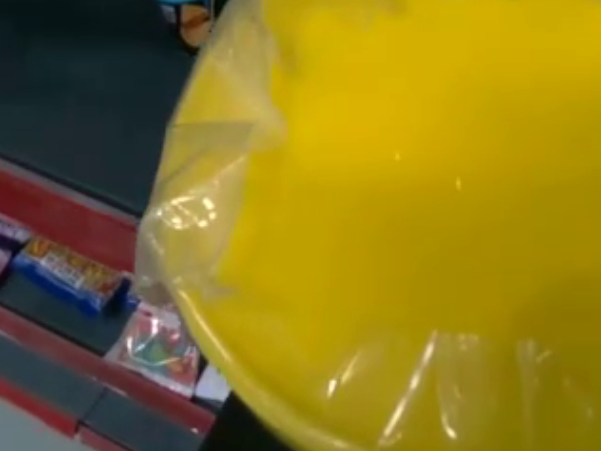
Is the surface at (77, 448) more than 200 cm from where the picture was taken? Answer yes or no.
no

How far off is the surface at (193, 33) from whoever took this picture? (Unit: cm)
47.4 cm

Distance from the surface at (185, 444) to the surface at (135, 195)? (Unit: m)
0.840 m

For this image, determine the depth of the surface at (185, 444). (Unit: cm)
114.5 cm

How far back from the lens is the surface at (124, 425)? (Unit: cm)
119.4 cm

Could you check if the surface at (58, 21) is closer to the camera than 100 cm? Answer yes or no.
yes

